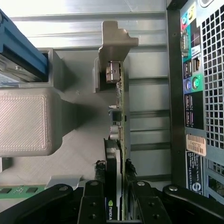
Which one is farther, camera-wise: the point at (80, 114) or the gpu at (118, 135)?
the point at (80, 114)
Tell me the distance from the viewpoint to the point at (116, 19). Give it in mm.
roughly 222 millimetres
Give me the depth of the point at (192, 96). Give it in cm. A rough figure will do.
roughly 19 centimetres
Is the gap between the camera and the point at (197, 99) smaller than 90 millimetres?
nope
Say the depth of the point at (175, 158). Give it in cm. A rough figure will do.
roughly 21 centimetres
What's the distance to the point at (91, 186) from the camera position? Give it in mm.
roughly 101 millimetres
